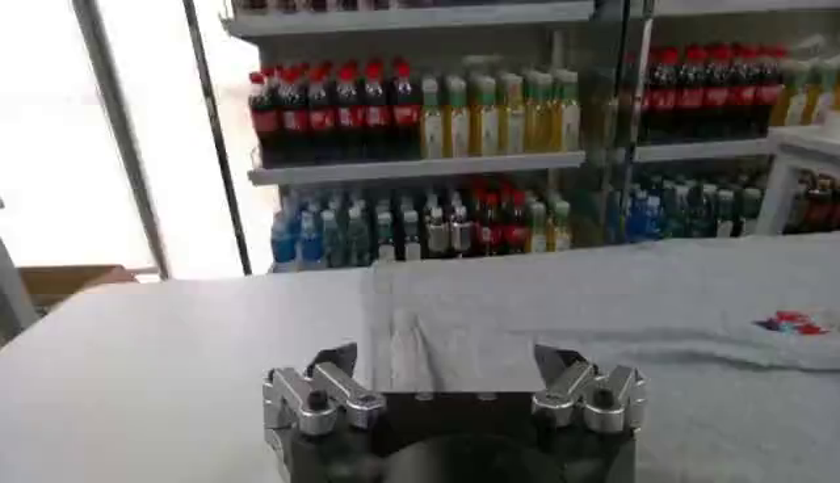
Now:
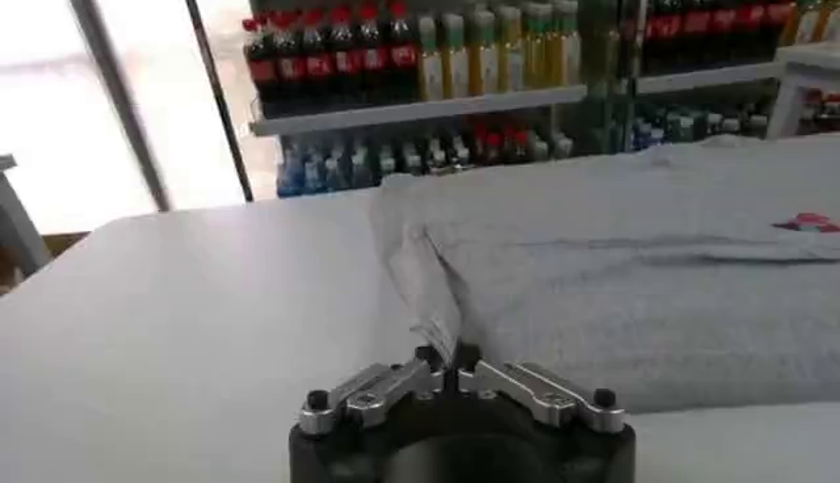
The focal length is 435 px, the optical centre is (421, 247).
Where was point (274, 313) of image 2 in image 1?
[250, 421]
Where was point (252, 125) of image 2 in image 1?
[251, 173]
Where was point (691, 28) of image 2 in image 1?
[686, 103]
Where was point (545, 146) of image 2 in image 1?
[542, 207]
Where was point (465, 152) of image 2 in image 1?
[462, 210]
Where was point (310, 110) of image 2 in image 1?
[310, 163]
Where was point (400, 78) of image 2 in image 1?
[402, 136]
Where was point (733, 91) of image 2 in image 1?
[726, 162]
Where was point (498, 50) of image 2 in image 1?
[498, 115]
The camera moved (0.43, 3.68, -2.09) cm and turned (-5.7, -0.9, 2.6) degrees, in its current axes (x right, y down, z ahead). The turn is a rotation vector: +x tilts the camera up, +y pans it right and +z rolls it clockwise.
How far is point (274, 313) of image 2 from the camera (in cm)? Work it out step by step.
Same point in image 1: (250, 421)
Lens distortion: small
Corrected for the turn = (250, 421) rotated by (5.7, 0.9, -2.6) degrees = (270, 379)
Parallax in y = 379 - 313 = 66 px
Pixels from centre = 379 - 247 = 132 px
Depth = (focal length · move down - pixels from centre · move ahead) / parallax = (435 · 3.68 - 132 · (-2.09)) / 66 = (1600.8 - (-275.88)) / 66 = 1876.68 / 66 = 28.4 cm
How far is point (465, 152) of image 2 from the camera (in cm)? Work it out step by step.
Same point in image 1: (462, 210)
Lens distortion: small
Corrected for the turn = (462, 210) rotated by (5.7, 0.9, -2.6) degrees = (467, 164)
Parallax in y = 164 - 152 = 12 px
Pixels from centre = 164 - 247 = -83 px
Depth = (focal length · move down - pixels from centre · move ahead) / parallax = (435 · 3.68 - (-83) · (-2.09)) / 12 = (1600.8 - 173.47) / 12 = 1427.33 / 12 = 118.9 cm
